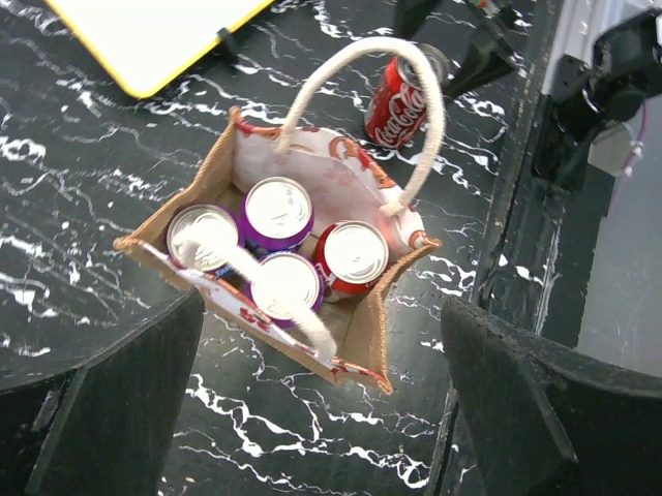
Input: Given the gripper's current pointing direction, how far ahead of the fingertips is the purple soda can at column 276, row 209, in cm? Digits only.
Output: 16
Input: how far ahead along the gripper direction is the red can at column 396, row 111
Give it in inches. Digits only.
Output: 12
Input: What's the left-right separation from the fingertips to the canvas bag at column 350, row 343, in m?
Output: right by 0.03
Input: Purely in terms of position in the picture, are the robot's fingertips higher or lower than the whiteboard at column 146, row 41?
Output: lower
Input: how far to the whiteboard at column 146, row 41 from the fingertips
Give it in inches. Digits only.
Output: 16
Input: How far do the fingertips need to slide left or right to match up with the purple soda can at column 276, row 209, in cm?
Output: left by 4
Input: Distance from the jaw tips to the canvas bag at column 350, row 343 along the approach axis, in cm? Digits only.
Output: 11
